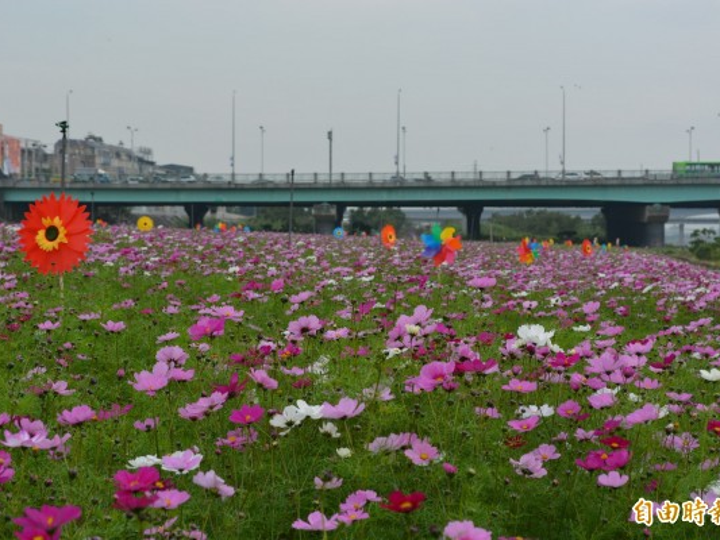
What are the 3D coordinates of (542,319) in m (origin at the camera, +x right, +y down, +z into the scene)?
(1.63, 0.44, 6.88)

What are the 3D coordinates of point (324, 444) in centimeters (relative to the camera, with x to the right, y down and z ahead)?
(-14, 71, 310)

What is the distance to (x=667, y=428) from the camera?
306cm

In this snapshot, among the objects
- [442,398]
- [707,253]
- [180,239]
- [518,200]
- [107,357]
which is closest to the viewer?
[442,398]

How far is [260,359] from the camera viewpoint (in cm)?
367

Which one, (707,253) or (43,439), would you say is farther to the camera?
(707,253)

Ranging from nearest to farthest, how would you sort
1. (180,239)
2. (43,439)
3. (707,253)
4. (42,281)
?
(43,439) → (42,281) → (180,239) → (707,253)

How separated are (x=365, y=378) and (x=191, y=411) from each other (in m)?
1.35

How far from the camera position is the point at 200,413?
8.20 ft

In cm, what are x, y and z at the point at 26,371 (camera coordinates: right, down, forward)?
(-185, 57, 424)

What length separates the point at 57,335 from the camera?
5.13m

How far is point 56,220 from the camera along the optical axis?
6.15 metres

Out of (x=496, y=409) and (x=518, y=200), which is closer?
(x=496, y=409)

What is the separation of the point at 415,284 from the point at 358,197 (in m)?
48.7

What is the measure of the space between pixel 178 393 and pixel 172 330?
1586mm

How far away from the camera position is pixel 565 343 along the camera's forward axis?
18.0ft

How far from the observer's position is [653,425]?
3.45m

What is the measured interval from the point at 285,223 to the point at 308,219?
4.10m

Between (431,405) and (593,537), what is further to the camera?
(431,405)

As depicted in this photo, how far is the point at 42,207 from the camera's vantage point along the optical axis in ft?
20.2

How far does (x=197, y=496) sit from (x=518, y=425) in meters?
1.16

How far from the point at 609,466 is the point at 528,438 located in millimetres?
1069

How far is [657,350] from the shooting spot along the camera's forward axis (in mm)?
5112
